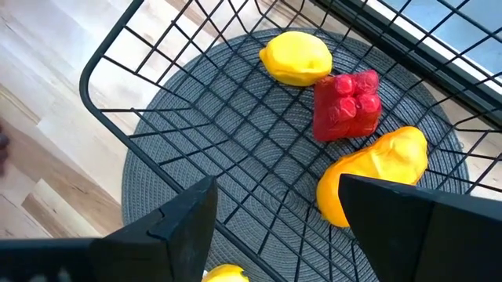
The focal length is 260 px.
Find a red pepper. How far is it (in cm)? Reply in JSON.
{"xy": [347, 103], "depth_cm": 20.3}
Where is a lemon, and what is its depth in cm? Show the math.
Location: (295, 56)
Edges: (271, 75), (322, 42)
Size in the image = √((322 - 271)² + (75 - 42)²) = 61 px
Actual size ≈ 5.6 cm
Distance from the camera = focal length · actual size / size in the image = 260 · 5.6 / 61 = 23.9 cm
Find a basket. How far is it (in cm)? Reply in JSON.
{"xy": [206, 120], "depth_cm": 29.1}
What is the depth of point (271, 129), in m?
0.28
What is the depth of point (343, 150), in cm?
27.1
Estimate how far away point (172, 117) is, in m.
0.29
